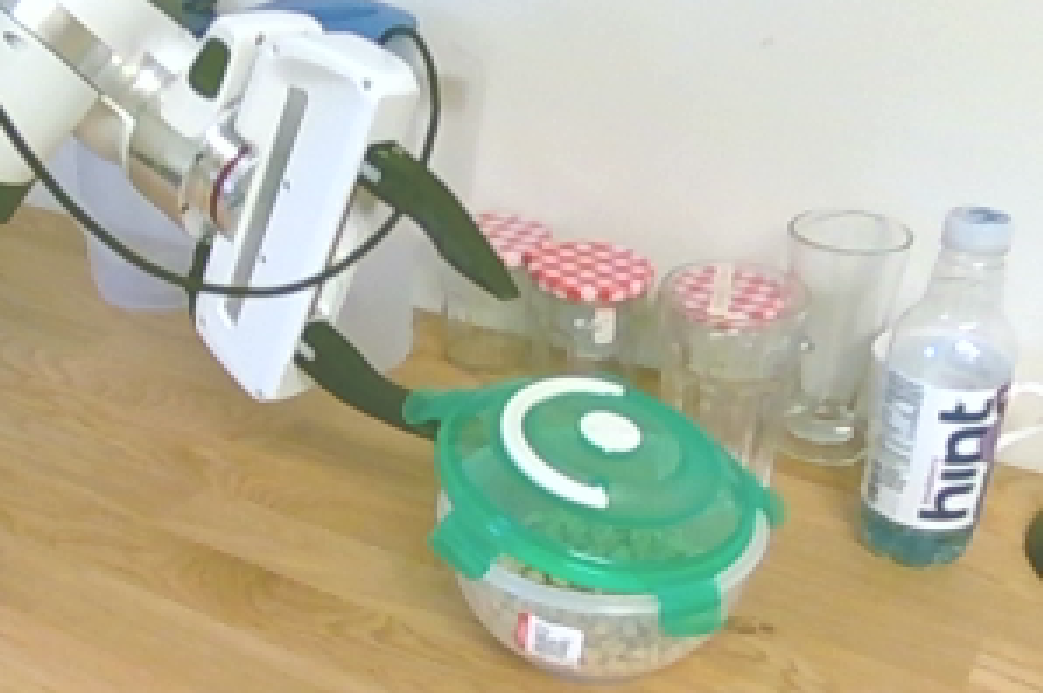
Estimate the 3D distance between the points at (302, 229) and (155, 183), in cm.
8.8
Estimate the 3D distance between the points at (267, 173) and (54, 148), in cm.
10.8
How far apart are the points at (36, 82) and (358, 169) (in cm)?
16.1
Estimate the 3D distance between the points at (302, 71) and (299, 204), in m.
0.067
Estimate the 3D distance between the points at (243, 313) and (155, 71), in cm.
13.5
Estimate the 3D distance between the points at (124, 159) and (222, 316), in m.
0.099
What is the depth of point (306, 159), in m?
0.689
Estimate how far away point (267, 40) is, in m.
0.678
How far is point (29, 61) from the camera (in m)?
0.659
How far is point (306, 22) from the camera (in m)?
0.708
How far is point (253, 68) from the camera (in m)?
0.683
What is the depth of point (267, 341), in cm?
74.1
